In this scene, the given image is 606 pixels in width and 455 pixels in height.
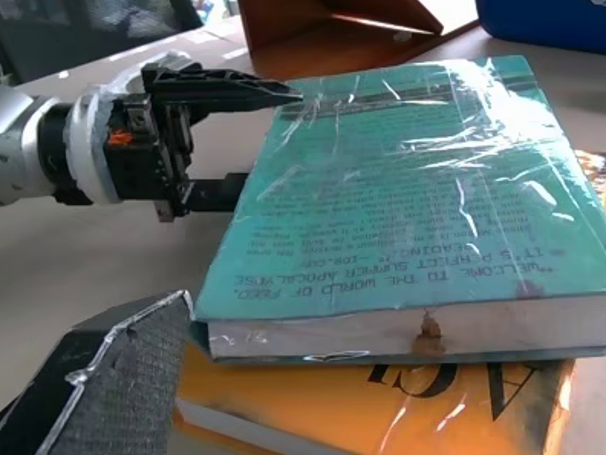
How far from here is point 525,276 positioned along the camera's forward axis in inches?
7.92

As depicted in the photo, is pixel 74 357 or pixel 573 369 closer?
pixel 74 357

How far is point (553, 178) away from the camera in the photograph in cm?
24.4

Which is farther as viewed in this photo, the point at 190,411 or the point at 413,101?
the point at 413,101

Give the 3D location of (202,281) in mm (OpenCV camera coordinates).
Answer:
(-54, 29, 332)

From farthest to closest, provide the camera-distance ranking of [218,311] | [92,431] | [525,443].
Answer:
1. [218,311]
2. [525,443]
3. [92,431]

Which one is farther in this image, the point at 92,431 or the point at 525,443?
the point at 525,443

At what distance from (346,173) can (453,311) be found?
0.102m

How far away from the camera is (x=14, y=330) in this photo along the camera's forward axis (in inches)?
13.03

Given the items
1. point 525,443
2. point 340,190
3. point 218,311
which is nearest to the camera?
point 525,443

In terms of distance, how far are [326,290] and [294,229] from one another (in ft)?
0.141

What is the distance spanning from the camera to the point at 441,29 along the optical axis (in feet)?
1.813

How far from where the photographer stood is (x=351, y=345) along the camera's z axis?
0.709 feet

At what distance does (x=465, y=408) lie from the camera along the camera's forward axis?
0.201 meters

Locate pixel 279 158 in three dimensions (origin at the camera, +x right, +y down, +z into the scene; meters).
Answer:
(-0.012, -0.035, 0.311)

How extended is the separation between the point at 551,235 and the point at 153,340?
0.171 metres

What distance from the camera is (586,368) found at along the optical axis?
0.236 meters

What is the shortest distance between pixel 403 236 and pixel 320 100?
0.496ft

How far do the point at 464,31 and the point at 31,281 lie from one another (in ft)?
1.422

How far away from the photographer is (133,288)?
339mm

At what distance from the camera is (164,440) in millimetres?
91

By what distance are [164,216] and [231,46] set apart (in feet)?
1.179

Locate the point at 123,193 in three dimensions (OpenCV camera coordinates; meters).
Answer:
(-0.096, -0.018, 0.332)
